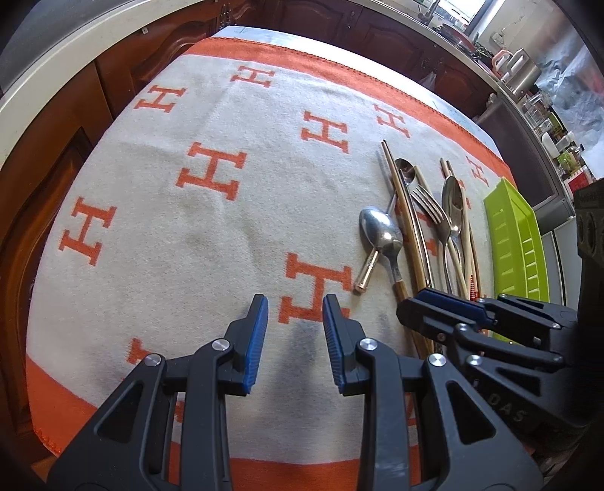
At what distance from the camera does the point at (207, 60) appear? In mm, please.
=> The camera sees the point at (207, 60) at a depth of 217 millimetres.
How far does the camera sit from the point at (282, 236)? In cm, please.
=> The point at (282, 236) has a depth from the camera of 15.3 centimetres.
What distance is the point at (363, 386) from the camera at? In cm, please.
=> Measured from the camera, the point at (363, 386) is 6.6 centimetres away.
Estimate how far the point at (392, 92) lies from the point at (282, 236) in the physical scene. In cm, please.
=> Measured in 3D, the distance from the point at (282, 236) to the point at (392, 92) is 30.0 centimetres.
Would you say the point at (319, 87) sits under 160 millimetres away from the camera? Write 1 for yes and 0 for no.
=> 0
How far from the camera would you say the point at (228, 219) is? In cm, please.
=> The camera sees the point at (228, 219) at a depth of 14.8 centimetres.
